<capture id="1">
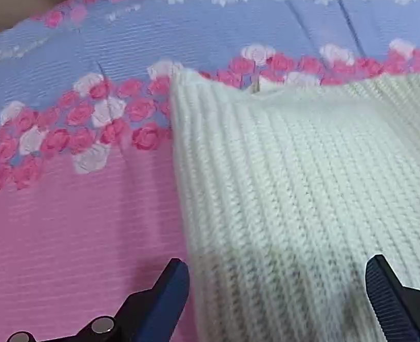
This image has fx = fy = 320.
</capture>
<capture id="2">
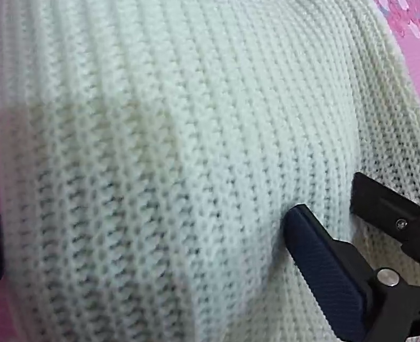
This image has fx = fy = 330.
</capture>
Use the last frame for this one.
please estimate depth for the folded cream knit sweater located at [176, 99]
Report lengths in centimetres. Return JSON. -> {"estimate_cm": 9.9}
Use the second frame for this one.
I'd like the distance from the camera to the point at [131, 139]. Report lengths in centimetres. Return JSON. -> {"estimate_cm": 9.0}
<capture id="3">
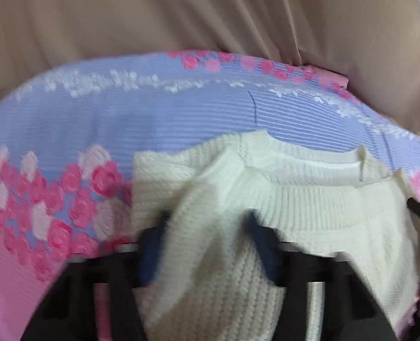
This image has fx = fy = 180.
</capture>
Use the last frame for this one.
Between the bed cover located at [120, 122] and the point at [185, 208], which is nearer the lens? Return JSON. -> {"estimate": "point at [185, 208]"}
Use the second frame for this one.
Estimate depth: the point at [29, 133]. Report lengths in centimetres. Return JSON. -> {"estimate_cm": 8.5}
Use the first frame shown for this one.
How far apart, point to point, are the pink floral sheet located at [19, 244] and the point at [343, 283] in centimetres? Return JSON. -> {"estimate_cm": 24.5}
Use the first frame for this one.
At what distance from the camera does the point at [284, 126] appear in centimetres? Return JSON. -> {"estimate_cm": 18.3}
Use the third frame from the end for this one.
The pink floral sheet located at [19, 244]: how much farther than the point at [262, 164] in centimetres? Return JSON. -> {"estimate_cm": 6.3}
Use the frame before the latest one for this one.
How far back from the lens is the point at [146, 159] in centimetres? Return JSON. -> {"estimate_cm": 9.1}
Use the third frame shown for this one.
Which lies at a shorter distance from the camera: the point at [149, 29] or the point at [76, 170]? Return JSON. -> {"estimate": "point at [76, 170]"}
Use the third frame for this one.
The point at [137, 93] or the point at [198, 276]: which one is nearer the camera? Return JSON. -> {"estimate": "point at [198, 276]"}
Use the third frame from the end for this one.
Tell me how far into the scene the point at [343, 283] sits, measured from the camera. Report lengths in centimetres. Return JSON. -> {"estimate_cm": 12.4}
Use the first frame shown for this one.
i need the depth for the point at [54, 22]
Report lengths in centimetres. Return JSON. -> {"estimate_cm": 43.5}
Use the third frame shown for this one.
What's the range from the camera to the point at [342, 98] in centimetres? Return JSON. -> {"estimate_cm": 32.6}
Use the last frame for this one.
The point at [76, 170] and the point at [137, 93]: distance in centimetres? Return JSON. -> {"estimate_cm": 11.6}
